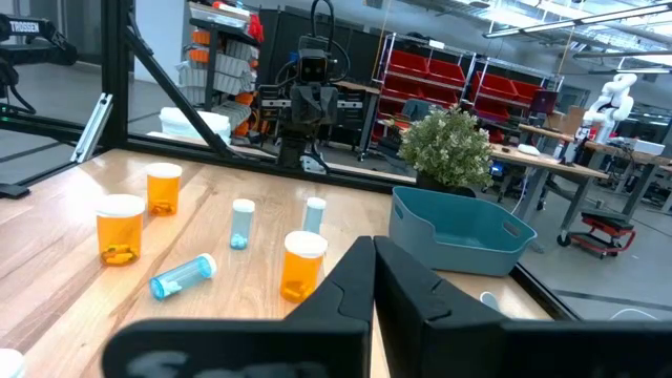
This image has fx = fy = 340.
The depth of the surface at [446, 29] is 4.46 meters.
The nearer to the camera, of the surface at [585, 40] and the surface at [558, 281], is the surface at [558, 281].
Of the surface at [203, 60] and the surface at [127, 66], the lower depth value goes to the surface at [127, 66].
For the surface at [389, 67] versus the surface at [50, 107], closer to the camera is the surface at [50, 107].
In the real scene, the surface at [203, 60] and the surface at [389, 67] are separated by 2.31 meters, point to point.
